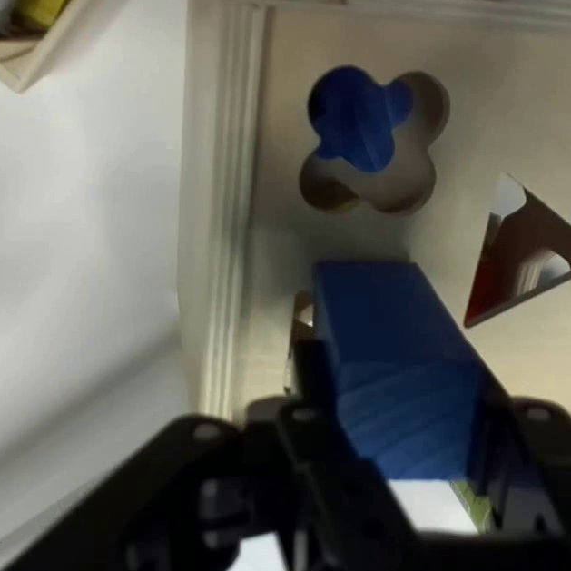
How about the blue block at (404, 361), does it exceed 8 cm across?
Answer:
No
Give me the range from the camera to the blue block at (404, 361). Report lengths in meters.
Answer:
I'd say 0.141 m.
